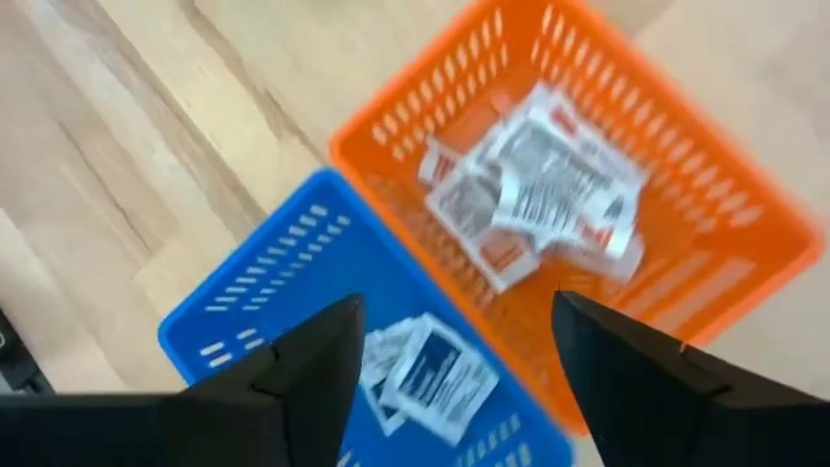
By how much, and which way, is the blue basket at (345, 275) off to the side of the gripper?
4.9 centimetres to the left.
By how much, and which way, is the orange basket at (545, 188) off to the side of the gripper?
4.7 centimetres to the right.
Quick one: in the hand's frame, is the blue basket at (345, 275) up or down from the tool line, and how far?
4.5 centimetres down.
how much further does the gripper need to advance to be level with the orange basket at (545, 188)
Approximately 9.0 centimetres.
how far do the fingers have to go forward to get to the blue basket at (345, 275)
Approximately 11.1 centimetres.
